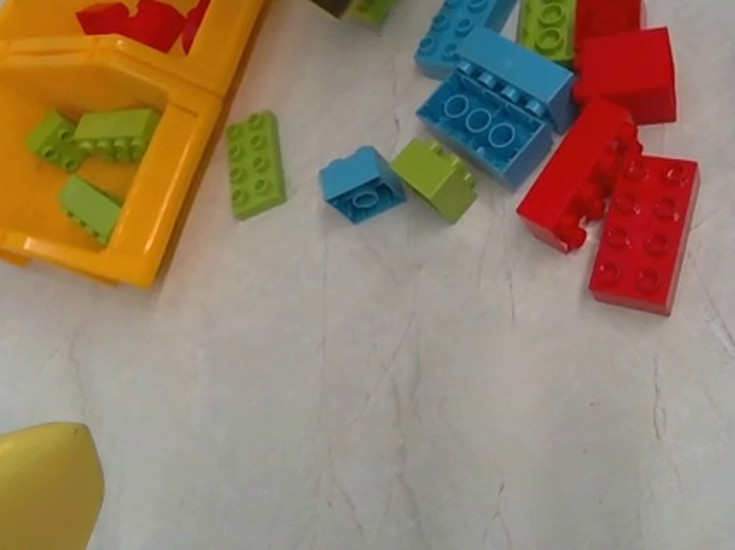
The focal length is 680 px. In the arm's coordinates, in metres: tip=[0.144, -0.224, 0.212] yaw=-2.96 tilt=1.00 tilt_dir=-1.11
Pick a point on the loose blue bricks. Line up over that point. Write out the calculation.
Loose blue bricks: pixel (483, 127)
Where the gripper would land: (647, 523)
Error right in the picture ≈ -0.051 m
Error up in the picture ≈ 0.183 m
Picture right, in the arm's axes = (cos(yaw), sin(yaw)) = (cos(-2.96), sin(-2.96)) = (-0.984, -0.181)
Picture up, in the arm's axes = (-sin(yaw), cos(yaw)) = (0.181, -0.984)
Move = error right * picture right + error up * picture up = -0.051 * (-0.984, -0.181) + 0.183 * (0.181, -0.984) = (0.083, -0.171) m
New position = tip + move = (0.144, -0.224) + (0.083, -0.171) = (0.227, -0.395) m
Length of the move = sqrt(0.083^2 + (-0.171)^2) = 0.190 m
Lined up before the move (within 0.02 m)? 0.190 >= 0.02, so no
